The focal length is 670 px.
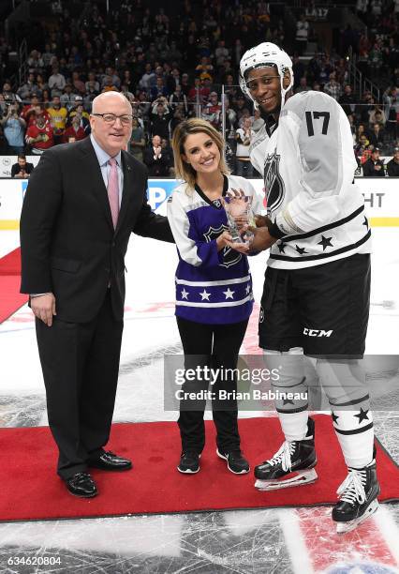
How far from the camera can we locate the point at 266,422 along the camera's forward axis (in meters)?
3.42

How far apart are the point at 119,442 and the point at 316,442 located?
940 millimetres

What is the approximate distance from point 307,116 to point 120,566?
5.39 ft

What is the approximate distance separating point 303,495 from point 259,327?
27.6 inches

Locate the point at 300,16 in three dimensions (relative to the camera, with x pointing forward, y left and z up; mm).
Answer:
(19219, -2880, 7729)

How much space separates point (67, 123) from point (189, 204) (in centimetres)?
908

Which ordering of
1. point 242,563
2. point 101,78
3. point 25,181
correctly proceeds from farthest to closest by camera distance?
point 101,78
point 25,181
point 242,563

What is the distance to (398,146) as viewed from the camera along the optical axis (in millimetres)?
11125

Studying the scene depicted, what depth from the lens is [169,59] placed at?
1596 cm

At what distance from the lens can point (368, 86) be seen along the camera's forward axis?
16.0 meters

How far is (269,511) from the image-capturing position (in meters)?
2.59

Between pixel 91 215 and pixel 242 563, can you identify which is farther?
pixel 91 215

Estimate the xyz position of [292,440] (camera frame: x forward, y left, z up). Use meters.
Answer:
(2.81, -0.39, -0.64)

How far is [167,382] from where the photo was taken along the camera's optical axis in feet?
12.4

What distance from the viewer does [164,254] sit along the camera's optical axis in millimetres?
8398

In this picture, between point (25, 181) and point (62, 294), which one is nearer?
point (62, 294)

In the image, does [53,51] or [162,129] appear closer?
[162,129]

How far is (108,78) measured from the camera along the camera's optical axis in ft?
46.3

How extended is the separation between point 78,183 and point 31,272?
0.39m

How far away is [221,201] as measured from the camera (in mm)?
2586

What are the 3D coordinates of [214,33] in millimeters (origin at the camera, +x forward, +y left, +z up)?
(16812, -387, 6339)

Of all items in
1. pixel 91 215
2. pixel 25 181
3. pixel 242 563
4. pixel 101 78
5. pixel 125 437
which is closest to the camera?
pixel 242 563

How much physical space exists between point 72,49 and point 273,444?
14635mm
